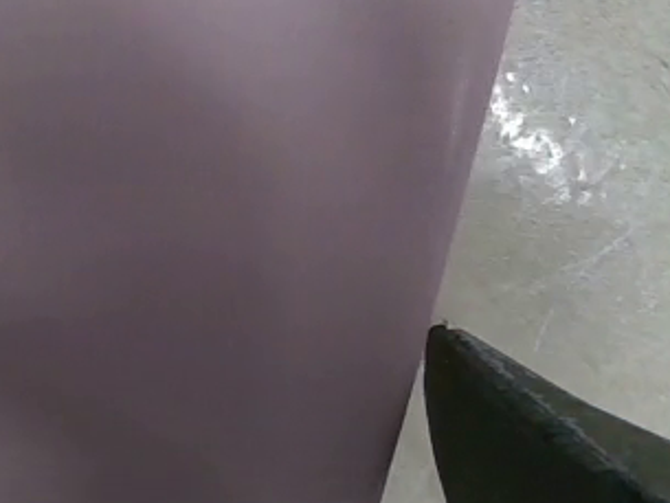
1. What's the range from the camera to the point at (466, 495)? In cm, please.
13.1 centimeters.
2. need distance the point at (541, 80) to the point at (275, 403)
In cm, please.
6.2 centimeters.
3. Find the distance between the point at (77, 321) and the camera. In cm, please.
12.5 centimeters.
